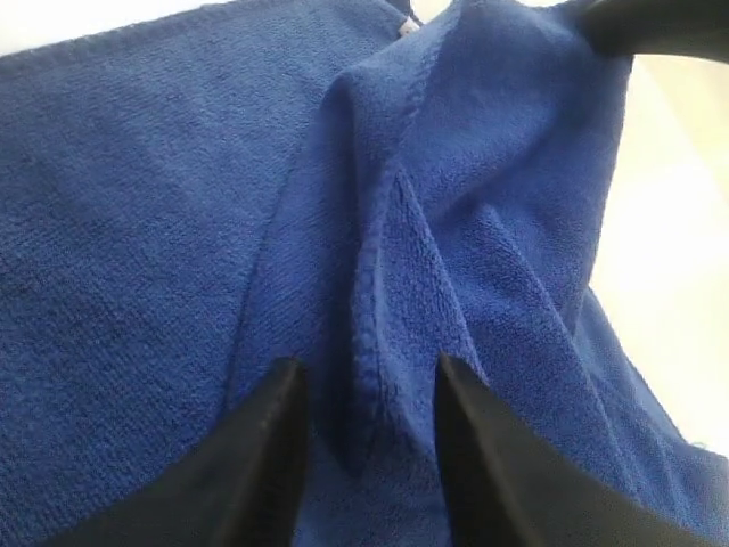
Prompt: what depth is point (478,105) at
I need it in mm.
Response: 212 millimetres

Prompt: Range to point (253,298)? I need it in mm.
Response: 140 millimetres

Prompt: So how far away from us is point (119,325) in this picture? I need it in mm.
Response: 118 millimetres

